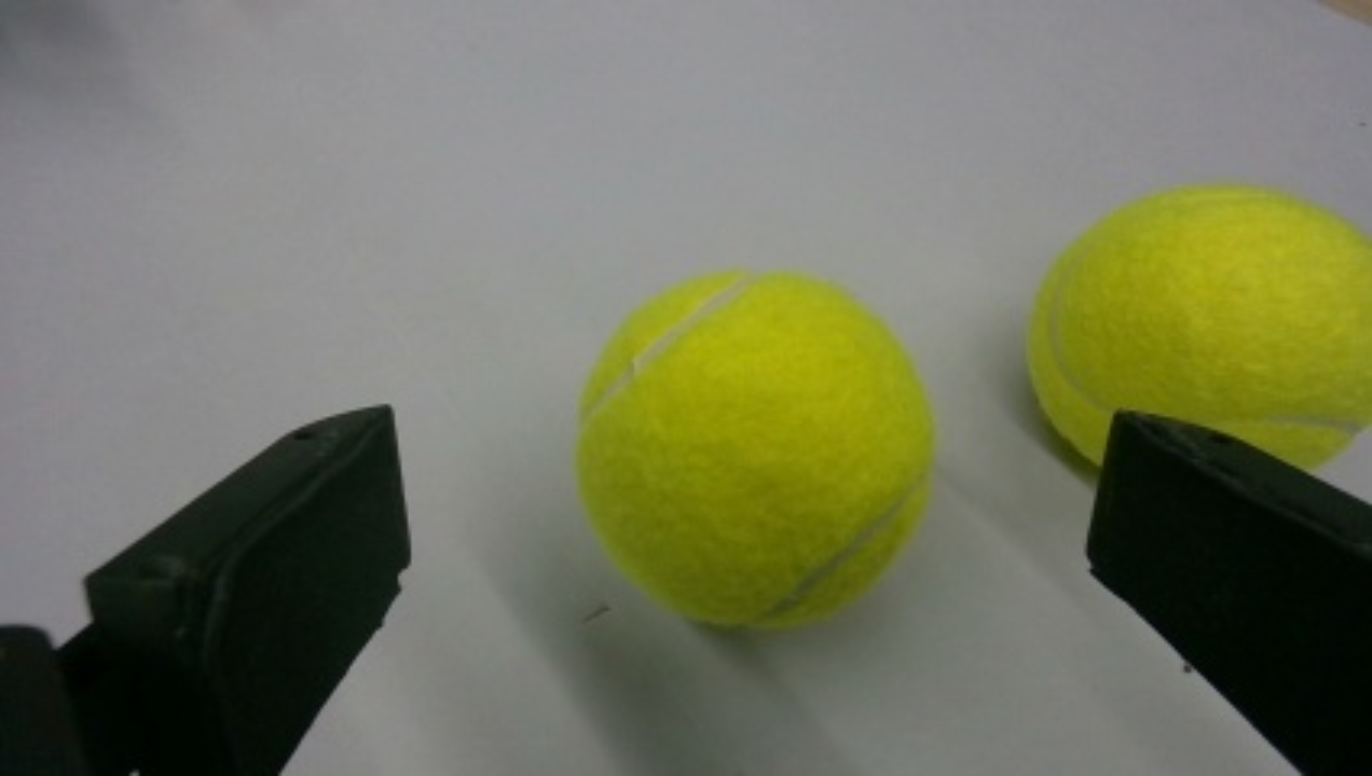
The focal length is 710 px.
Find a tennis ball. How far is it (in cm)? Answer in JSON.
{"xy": [755, 447], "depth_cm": 10.3}
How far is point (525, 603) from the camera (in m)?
0.151
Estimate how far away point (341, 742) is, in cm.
13.5
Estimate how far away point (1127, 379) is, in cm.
13.8
